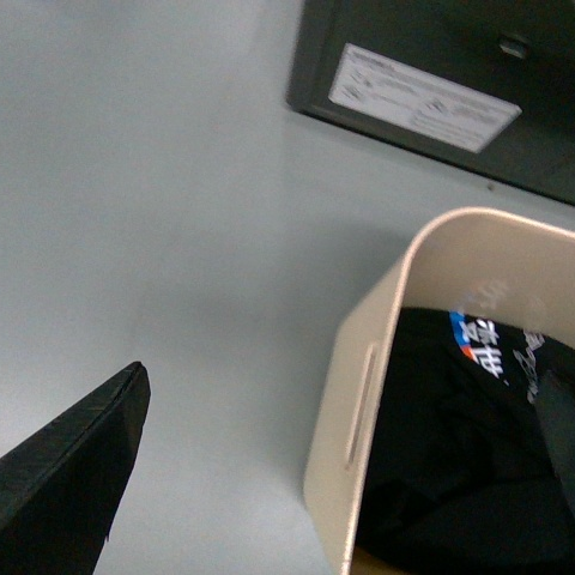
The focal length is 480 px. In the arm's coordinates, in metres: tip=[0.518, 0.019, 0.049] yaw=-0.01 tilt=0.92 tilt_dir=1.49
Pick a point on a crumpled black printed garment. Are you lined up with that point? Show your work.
Crumpled black printed garment: at (440, 455)
Where the gripper would land if lowered vertically: (261, 465)
Gap right in the picture ≈ 0.153 m
Gap up in the picture ≈ 0.009 m
Picture right, in the arm's axes = (cos(yaw), sin(yaw)) = (cos(-0.01), sin(-0.01)) = (1.000, -0.010)
Picture up, in the arm's axes = (-sin(yaw), cos(yaw)) = (0.010, 1.000)
Move = gap right × picture right + gap up × picture up = 0.153 × (1.000, -0.010) + 0.009 × (0.010, 1.000) = (0.153, 0.007) m
Target = tip + move = (0.518, 0.019) + (0.153, 0.007) = (0.671, 0.026) m
Distance to move = √(0.153² + 0.007²) = 0.153 m
Lined up (within 0.02 m)? 0.153 ≥ 0.02, so no
